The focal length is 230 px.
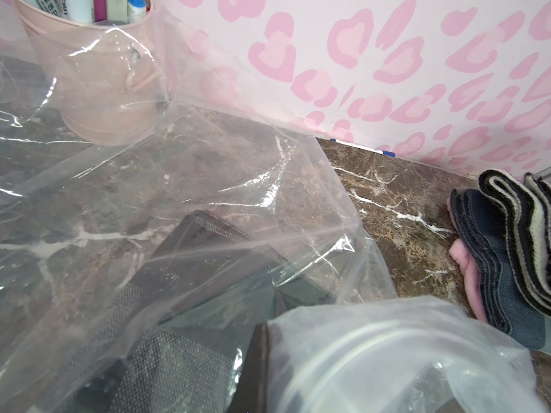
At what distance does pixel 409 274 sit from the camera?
0.33 metres

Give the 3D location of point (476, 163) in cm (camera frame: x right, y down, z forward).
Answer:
(46.0, -9.2, 54.5)

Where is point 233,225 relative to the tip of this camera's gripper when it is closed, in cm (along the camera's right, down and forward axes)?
(-4.4, -3.0, 16.0)

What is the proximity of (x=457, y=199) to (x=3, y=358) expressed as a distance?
0.56m

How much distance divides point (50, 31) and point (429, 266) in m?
0.47

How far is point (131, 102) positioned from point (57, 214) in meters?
0.11

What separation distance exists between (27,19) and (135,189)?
0.440ft

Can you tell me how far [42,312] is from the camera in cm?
16.5

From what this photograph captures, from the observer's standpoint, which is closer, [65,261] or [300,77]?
[65,261]

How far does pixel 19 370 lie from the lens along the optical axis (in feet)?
0.49

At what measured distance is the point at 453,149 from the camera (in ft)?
1.63

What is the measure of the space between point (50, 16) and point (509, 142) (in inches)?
28.44

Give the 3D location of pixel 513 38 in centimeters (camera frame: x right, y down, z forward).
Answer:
(32.3, -21.4, 32.4)

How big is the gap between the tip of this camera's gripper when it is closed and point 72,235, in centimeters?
20.0

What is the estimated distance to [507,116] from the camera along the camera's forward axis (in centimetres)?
43.6

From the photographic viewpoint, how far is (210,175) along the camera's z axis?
0.900 ft

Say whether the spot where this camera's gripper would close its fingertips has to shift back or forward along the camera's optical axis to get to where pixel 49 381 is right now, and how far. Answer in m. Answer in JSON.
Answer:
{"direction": "forward", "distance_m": 0.057}

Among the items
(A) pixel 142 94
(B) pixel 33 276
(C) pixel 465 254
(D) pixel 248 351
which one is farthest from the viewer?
(C) pixel 465 254

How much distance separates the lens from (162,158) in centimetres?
25.8

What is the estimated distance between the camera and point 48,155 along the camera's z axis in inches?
8.41

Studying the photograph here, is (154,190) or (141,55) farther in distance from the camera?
(154,190)

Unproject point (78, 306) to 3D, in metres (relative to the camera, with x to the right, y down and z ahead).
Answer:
(-0.153, 0.073, 0.175)

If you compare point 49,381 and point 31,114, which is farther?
point 31,114

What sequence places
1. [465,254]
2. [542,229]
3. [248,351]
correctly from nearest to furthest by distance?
[248,351], [542,229], [465,254]

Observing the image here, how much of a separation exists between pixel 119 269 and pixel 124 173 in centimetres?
9.4

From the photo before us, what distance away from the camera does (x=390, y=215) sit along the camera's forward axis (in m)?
0.37

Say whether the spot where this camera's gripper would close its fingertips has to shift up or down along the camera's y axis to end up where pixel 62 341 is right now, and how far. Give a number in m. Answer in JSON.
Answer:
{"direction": "down", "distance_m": 0.041}
